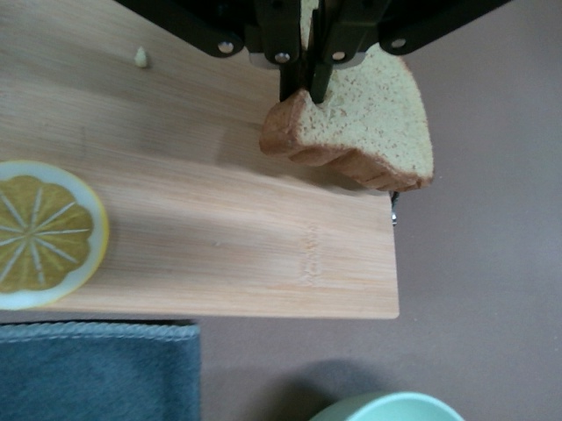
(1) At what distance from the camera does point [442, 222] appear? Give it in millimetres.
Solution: 282
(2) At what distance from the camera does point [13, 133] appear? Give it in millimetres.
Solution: 140
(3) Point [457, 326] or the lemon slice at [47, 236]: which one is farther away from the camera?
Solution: point [457, 326]
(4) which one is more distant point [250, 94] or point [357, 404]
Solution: point [250, 94]
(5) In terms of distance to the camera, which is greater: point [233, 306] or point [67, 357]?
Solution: point [233, 306]
